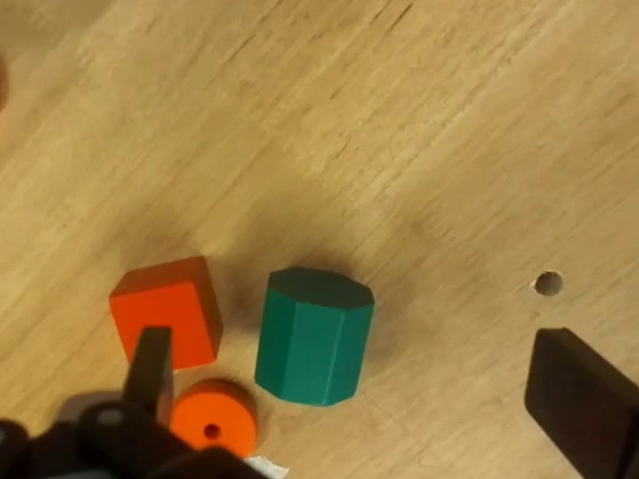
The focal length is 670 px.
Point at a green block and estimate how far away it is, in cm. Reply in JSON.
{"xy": [317, 312], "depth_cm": 22.0}
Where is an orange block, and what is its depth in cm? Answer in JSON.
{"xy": [162, 296], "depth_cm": 23.3}
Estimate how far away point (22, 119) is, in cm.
24.7
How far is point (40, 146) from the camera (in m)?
0.250
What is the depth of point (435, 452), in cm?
27.5
